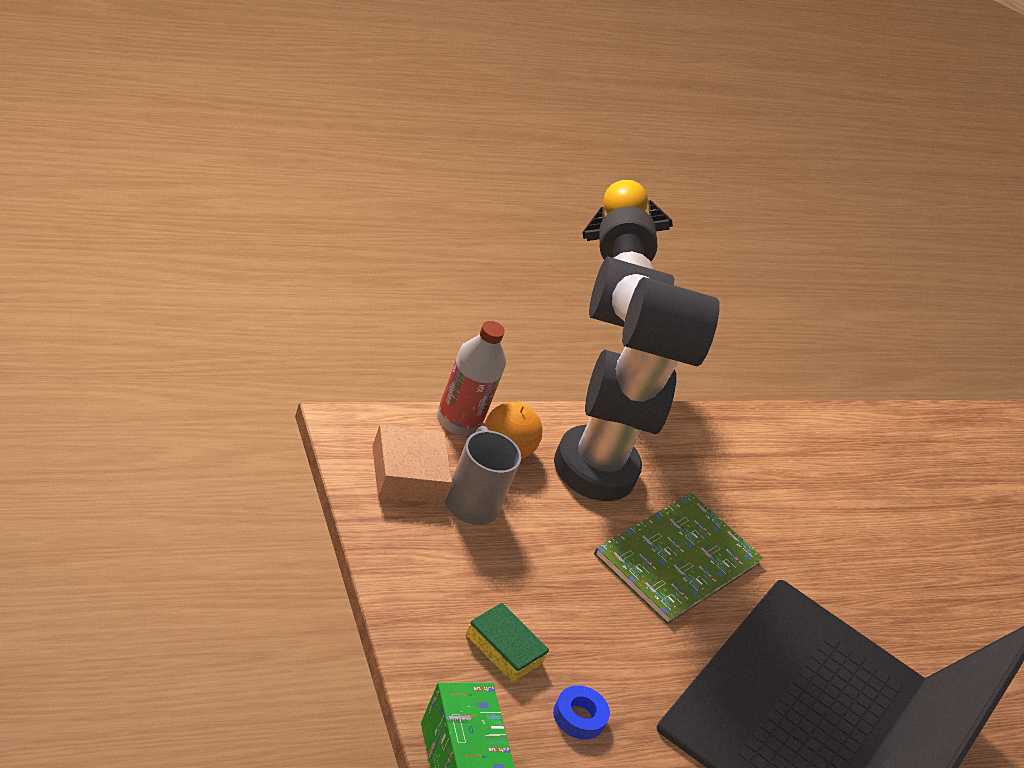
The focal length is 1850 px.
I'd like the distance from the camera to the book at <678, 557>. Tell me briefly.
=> 2.41 meters, roughly.
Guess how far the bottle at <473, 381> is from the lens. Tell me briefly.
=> Around 2.41 meters.
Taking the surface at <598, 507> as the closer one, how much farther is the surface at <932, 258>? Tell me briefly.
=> By about 1.81 meters.
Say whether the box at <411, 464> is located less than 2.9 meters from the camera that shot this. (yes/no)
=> Yes.
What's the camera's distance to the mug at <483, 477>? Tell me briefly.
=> 2.30 meters, roughly.
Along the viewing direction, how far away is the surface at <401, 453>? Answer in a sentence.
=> It's about 2.35 meters away.
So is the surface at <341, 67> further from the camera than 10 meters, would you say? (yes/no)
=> No.
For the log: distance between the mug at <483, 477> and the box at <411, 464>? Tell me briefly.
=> Just about 0.10 meters.
